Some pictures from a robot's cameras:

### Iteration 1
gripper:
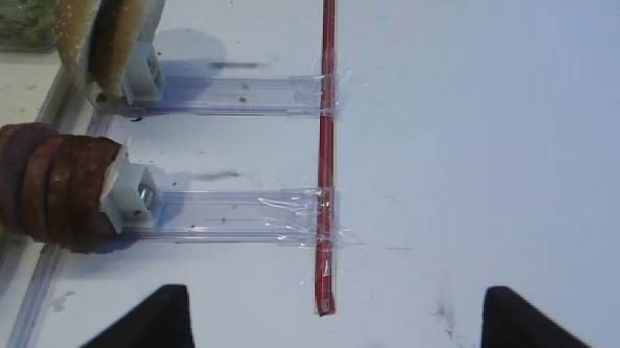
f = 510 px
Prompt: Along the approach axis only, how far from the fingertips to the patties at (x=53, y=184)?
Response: 0.157 m

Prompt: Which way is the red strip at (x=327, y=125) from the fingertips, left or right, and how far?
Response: Left 0.005 m


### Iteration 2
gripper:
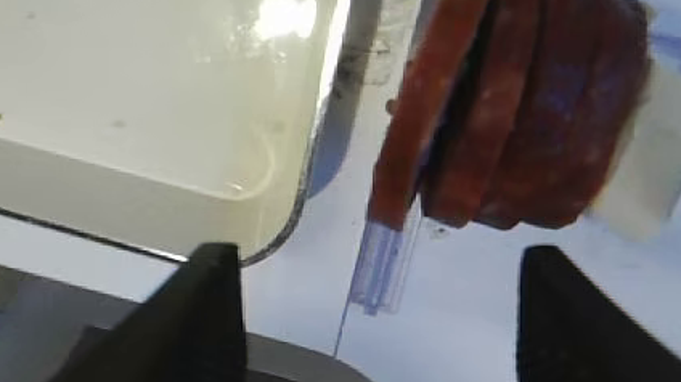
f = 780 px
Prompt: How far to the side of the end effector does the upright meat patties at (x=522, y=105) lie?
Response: Right 0.030 m


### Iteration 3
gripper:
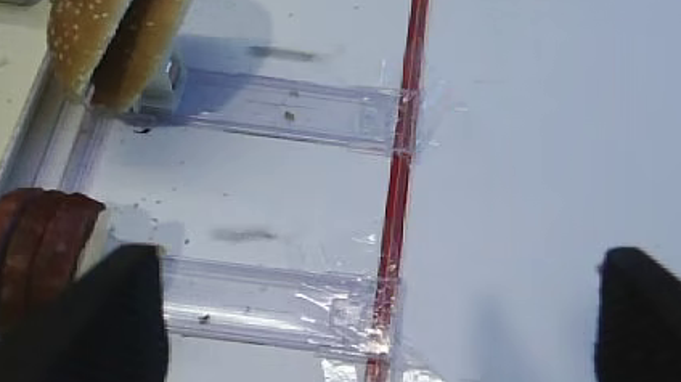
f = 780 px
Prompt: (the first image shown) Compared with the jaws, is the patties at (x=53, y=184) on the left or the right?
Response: Left

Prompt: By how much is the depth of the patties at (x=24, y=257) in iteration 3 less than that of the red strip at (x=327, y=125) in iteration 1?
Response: 0.054 m

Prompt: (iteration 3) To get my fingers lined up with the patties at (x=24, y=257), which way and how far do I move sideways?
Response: Left 0.145 m

